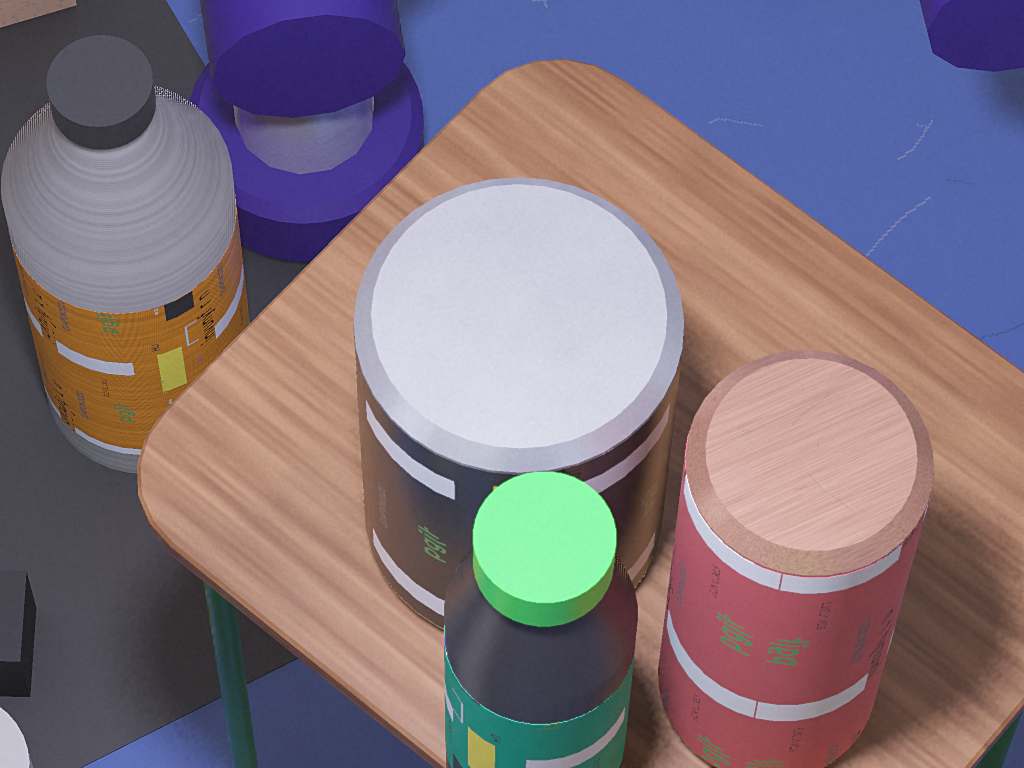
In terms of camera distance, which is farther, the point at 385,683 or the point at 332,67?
the point at 332,67

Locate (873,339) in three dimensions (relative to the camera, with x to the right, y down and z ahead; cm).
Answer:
(9.2, -1.1, 96.2)

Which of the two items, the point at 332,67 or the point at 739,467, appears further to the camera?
the point at 332,67

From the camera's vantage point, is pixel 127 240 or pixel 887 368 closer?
pixel 887 368

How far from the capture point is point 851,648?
837 millimetres

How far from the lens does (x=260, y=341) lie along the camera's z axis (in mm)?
959

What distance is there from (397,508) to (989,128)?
46.4 centimetres

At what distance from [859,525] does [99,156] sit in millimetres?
355

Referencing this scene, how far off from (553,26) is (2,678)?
30.3 cm

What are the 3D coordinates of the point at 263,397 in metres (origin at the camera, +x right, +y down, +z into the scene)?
(-0.063, 0.003, 0.953)

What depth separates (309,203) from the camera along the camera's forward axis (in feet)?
4.03

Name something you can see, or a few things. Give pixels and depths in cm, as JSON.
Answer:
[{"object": "can", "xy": [790, 558], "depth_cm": 79.1}]

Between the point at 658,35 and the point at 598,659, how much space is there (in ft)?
1.70

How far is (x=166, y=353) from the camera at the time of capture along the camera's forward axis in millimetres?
1148

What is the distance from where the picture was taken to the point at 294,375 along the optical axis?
0.95m

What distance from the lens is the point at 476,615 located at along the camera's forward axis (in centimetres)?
80.9

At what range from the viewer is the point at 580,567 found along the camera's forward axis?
2.583 ft

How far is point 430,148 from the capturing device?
0.98 meters
